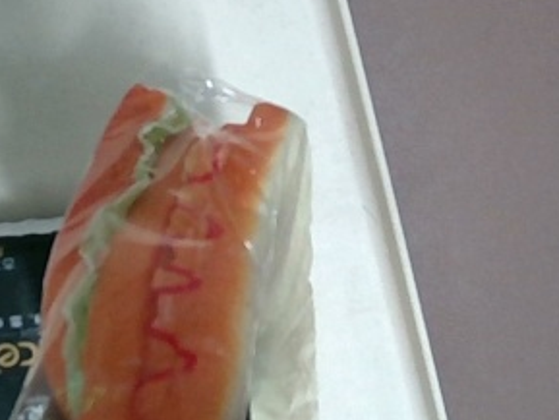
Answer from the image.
closer one (the point at column 200, row 80, the wrapped sandwich at column 159, row 316): wrapped sandwich at column 159, row 316
